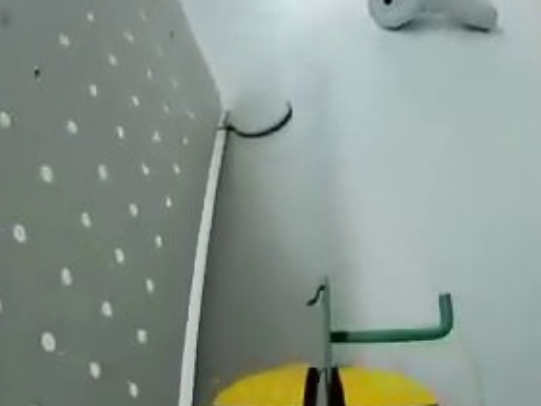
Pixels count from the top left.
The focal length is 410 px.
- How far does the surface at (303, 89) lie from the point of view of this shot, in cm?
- 34.0 cm
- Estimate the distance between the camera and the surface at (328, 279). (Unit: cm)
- 21.9 cm
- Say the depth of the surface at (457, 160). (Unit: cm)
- 24.3 cm
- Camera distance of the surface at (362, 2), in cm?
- 42.4 cm
